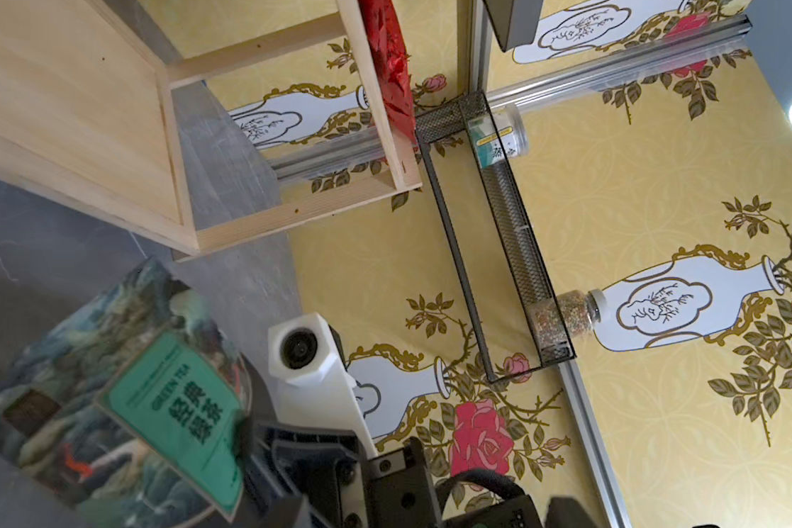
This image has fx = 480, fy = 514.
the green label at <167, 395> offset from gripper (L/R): 0.076 m left
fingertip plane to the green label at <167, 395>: 0.047 m
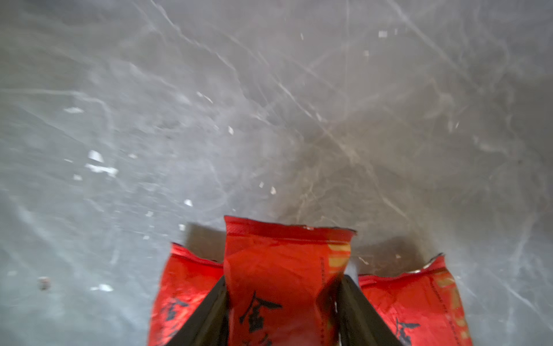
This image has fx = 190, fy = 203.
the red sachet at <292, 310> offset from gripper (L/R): 0.004 m right
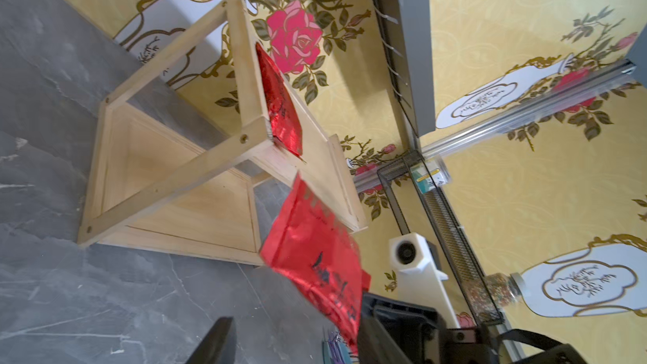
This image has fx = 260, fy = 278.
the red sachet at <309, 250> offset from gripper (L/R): 0.009 m right
